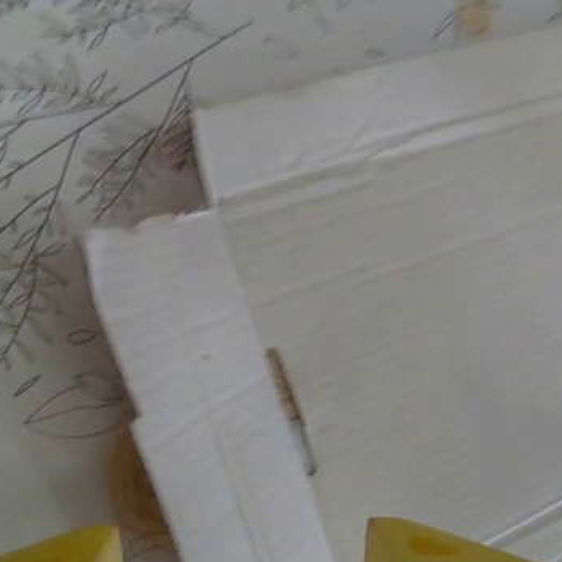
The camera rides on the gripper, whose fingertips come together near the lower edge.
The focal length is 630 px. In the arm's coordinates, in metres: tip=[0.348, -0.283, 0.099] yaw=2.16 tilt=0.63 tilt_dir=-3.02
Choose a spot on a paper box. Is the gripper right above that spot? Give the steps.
Paper box: pixel (474, 241)
Going straight down, the gripper lands at: (147, 478)
Offset right in the image ≈ 0.109 m
Offset up in the image ≈ 0.071 m
Image right, in the arm's axes = (cos(yaw), sin(yaw)) = (cos(2.16), sin(2.16)) = (-0.556, 0.831)
Image up, in the arm's axes = (-sin(yaw), cos(yaw)) = (-0.831, -0.556)
Move = offset right * image right + offset up * image up = 0.109 * (-0.556, 0.831) + 0.071 * (-0.831, -0.556) = (-0.120, 0.051) m
New position = tip + move = (0.348, -0.283) + (-0.120, 0.051) = (0.228, -0.232) m
Distance to move = sqrt((-0.120)^2 + 0.051^2) = 0.130 m
Lined up (within 0.02 m)? 0.130 >= 0.02, so no
